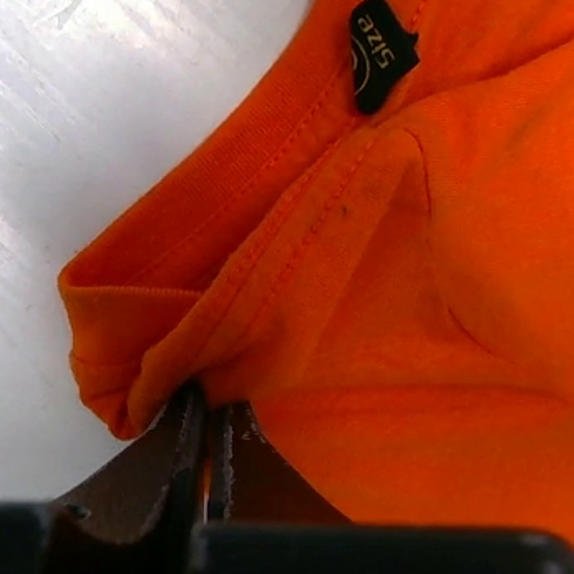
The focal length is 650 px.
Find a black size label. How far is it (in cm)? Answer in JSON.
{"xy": [384, 48], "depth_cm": 13.4}
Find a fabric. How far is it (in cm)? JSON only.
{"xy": [483, 297], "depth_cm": 15.8}
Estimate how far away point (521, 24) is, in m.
0.144
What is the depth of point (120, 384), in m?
0.147
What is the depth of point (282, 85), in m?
0.137
